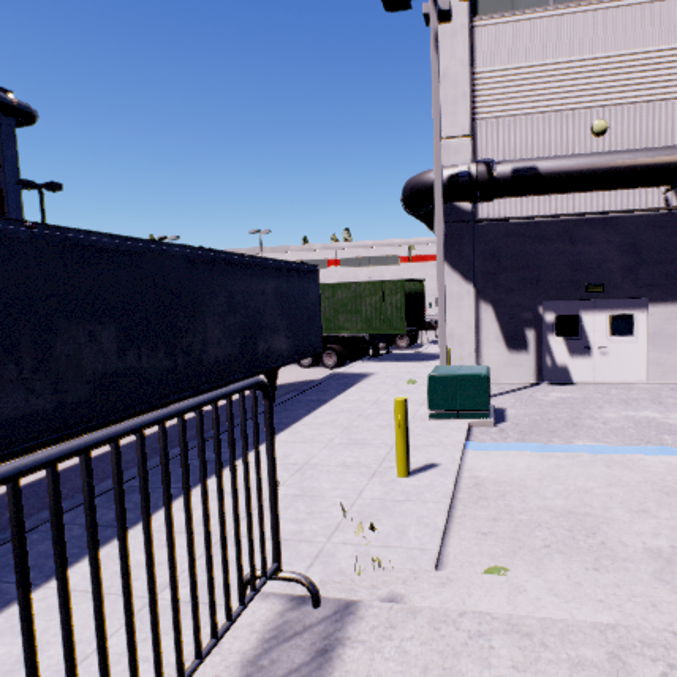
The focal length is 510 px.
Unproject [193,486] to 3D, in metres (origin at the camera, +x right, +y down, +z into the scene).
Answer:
(-2.10, 2.21, 7.81)

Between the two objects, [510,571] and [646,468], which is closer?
[510,571]

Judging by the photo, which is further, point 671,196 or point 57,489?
point 671,196

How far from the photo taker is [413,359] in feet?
69.6

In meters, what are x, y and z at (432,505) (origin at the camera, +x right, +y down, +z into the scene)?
(1.24, 2.16, 6.44)

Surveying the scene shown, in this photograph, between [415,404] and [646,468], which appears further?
[415,404]

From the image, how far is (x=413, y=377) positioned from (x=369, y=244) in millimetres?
59336

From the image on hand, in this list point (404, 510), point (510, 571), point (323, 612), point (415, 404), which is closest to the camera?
point (323, 612)

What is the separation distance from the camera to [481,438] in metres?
9.70

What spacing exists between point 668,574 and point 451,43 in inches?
595

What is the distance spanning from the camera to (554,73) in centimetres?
1422

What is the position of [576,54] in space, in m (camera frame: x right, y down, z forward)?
(6.92, -8.21, 13.98)

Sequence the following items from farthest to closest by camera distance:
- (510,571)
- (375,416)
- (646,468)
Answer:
1. (375,416)
2. (646,468)
3. (510,571)

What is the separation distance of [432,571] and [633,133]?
14294mm

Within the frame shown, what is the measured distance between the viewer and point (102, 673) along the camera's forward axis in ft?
4.23

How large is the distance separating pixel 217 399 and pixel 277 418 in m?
10.3

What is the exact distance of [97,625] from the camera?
1281 millimetres

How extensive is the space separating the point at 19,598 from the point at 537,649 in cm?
165

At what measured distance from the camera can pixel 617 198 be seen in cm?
1396

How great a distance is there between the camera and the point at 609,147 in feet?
45.6

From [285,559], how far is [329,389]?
983 cm

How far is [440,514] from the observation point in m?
6.15

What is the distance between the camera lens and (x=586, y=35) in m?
13.9
